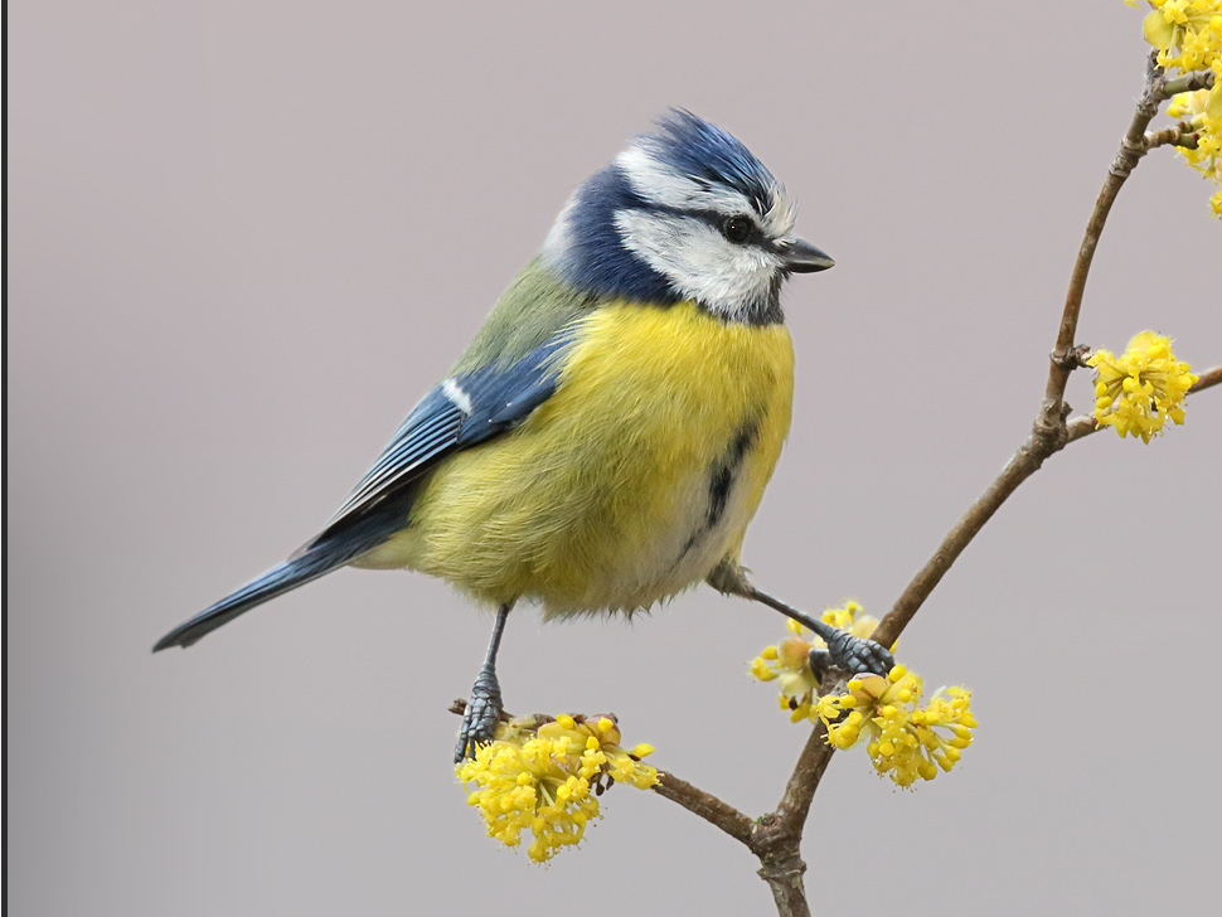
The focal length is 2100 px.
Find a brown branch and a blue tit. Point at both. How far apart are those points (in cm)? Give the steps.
Brown branch: at (1099, 222), depth ≈ 23.1 cm
Blue tit: at (595, 411), depth ≈ 28.3 cm
Gap in the image plane ≈ 6.5 cm
Depth gap = 28.3 - 23.1 = 5.2 cm
Distance = √(gap in the image plane² + depth gap²) = √(6.5² + 5.2²) = 8.3 cm
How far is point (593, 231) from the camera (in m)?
0.296
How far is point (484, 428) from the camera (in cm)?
29.4
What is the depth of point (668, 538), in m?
0.284
